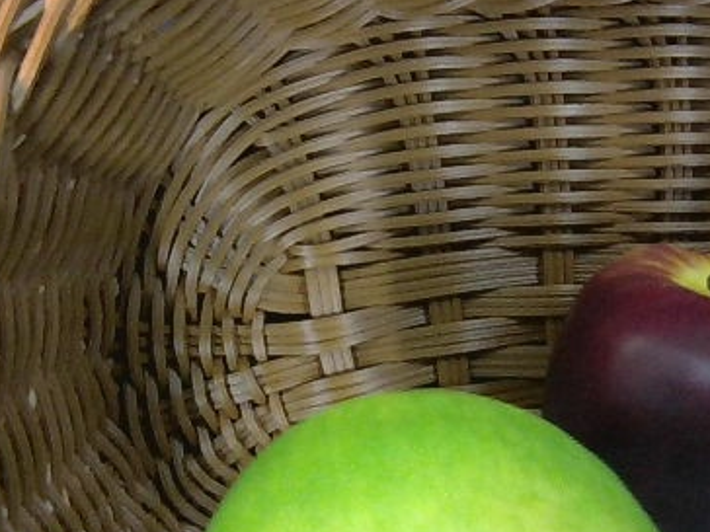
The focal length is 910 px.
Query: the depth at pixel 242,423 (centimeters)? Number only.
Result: 23.8
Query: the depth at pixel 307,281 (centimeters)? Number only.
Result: 23.4
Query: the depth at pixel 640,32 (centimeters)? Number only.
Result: 24.1
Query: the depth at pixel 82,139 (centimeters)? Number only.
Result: 19.0
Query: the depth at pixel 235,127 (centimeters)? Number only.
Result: 22.7
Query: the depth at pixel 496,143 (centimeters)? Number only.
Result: 23.8
